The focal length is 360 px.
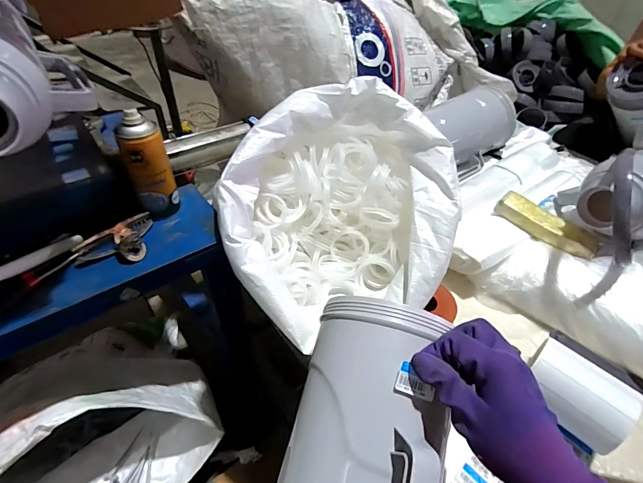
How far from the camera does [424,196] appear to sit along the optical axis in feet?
1.690

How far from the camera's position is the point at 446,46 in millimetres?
890

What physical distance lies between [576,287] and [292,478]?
1.631 ft

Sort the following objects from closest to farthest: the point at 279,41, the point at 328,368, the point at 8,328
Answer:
the point at 328,368
the point at 8,328
the point at 279,41

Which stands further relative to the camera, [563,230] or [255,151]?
[563,230]

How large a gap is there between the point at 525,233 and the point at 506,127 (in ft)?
1.028

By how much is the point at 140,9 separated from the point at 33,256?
429 mm

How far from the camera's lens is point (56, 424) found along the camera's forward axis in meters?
0.586

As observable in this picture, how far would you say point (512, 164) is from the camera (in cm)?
80.7

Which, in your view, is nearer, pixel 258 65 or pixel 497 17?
pixel 258 65

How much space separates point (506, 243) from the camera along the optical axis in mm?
616

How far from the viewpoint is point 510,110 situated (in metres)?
0.807

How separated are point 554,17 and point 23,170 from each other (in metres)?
1.993

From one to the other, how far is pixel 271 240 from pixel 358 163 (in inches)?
7.40

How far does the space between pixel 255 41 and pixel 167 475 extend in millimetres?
878

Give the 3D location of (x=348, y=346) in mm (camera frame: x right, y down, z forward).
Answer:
(28, 105, 365)

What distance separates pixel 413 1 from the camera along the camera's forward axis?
33.79 inches

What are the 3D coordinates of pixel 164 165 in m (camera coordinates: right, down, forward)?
(-0.254, -0.124, 0.594)

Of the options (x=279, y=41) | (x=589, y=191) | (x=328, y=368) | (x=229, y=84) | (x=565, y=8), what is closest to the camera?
(x=328, y=368)

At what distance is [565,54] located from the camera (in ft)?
4.925

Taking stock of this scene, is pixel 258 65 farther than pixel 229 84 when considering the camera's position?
No

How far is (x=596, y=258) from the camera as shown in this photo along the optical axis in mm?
582

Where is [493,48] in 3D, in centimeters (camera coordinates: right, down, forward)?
(78.3, -87.5, 158.4)
